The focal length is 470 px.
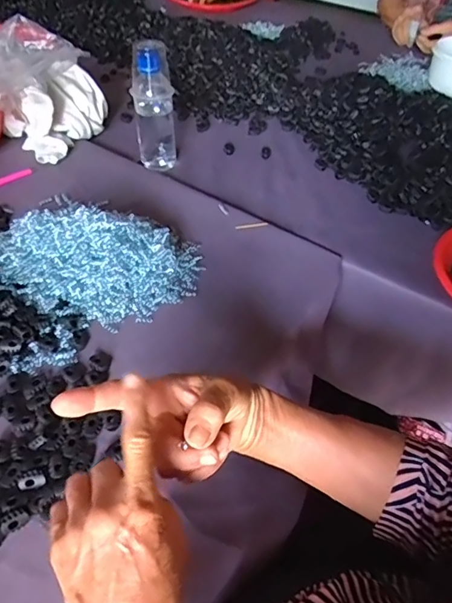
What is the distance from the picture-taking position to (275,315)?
0.567 m

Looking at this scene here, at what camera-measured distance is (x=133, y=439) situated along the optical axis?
11.12 inches

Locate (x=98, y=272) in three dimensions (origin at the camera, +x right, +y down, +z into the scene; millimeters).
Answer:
(-146, -33, 537)

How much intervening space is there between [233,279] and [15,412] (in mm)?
285

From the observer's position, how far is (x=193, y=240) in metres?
0.643

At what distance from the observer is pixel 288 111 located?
35.21 inches

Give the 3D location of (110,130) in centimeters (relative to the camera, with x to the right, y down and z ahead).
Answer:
(-21.7, -31.9, 87.8)

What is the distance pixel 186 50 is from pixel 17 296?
0.732 meters

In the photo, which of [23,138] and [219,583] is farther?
[23,138]

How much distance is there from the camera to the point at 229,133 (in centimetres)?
86.3

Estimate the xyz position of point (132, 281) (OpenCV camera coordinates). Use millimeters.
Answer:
(-111, -23, 556)

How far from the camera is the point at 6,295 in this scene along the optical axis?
51.1cm

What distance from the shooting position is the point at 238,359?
54.0cm

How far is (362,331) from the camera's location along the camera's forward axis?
701mm

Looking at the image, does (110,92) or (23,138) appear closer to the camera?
(23,138)

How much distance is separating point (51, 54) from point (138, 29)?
45.5 cm

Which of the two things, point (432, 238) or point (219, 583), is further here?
point (432, 238)

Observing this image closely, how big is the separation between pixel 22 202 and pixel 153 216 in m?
0.191

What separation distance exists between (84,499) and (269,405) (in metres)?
0.164

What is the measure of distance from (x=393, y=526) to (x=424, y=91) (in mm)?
944

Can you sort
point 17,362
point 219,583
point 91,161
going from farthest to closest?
point 91,161 → point 17,362 → point 219,583

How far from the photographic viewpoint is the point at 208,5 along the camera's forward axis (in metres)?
1.289

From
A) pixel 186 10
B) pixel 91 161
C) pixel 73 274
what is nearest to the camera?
pixel 73 274
